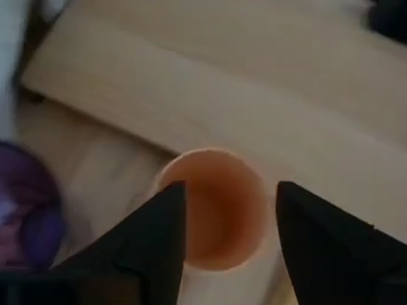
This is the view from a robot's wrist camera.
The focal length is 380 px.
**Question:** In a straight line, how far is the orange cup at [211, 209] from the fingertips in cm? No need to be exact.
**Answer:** Approximately 20 centimeters.

